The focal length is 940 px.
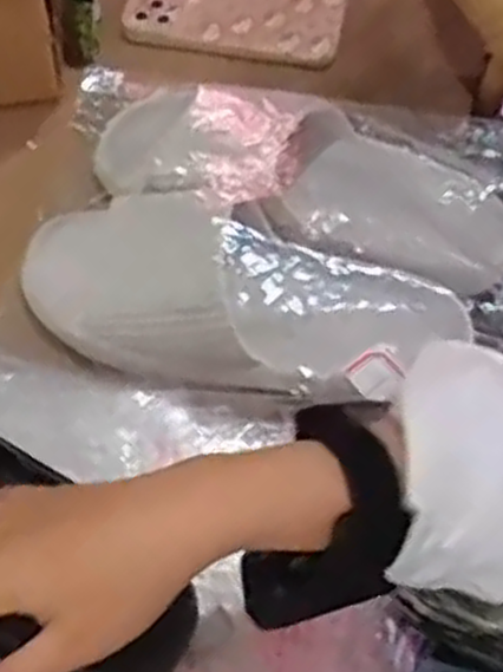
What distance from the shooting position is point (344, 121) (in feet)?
2.078

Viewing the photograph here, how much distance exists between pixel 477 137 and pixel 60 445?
338mm

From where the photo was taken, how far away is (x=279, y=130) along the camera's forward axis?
584 mm

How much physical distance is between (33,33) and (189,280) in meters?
0.218

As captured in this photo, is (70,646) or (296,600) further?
(296,600)

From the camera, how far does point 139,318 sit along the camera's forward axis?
21.64 inches

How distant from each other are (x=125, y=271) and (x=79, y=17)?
230 millimetres

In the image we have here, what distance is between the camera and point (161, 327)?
550 mm

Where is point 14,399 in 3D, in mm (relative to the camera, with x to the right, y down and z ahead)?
(-136, 37, 527)

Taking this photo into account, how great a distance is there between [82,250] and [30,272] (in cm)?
3.7

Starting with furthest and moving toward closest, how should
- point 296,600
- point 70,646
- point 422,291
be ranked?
1. point 422,291
2. point 296,600
3. point 70,646

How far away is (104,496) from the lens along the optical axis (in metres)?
0.376

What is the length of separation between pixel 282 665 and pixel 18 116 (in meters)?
0.418

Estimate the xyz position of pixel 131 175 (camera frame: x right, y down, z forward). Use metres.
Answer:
(-0.080, -0.104, 0.633)

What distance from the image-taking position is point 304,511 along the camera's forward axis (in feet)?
1.211

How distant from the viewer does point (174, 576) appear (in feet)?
1.204

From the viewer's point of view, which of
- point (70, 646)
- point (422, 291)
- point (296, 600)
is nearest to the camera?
point (70, 646)

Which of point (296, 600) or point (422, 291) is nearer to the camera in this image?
point (296, 600)

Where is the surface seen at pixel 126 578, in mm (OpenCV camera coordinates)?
(-50, 97, 364)

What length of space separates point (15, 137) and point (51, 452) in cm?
27.4

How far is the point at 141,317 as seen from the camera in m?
0.549

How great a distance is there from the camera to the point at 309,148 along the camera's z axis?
23.67 inches
